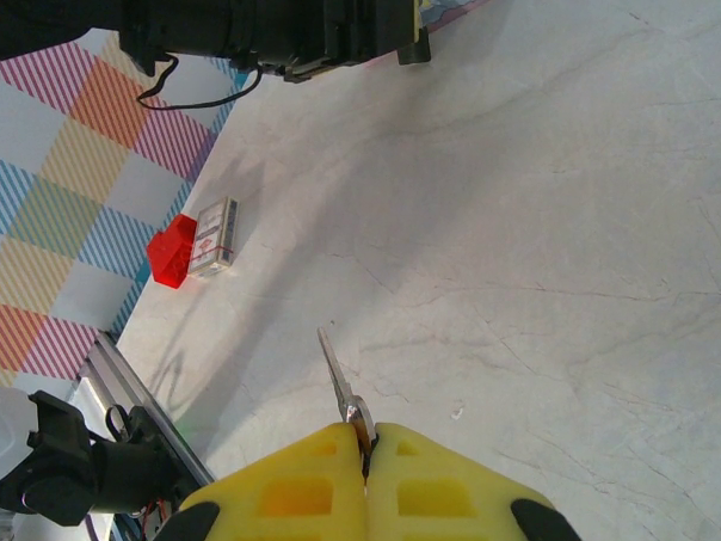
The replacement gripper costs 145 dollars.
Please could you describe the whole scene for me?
A yellow gripper holds a slim metal tool above a pale surface with marble-like veins. A red object and a small printed box sit together on the left, near a colourful checked and striped fabric or covering. Black robotic equipment is visible at the top and in the lower left.
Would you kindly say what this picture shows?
It shows a robot's yellow gripper holding a metal tool over a pale, marbled surface, with a few small items and other robot parts nearby.
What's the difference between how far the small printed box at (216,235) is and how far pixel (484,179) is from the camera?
0.188 m.
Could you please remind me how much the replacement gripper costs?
The replacement gripper costs 145 dollars.
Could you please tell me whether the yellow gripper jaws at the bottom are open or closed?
Closed, or nearly so
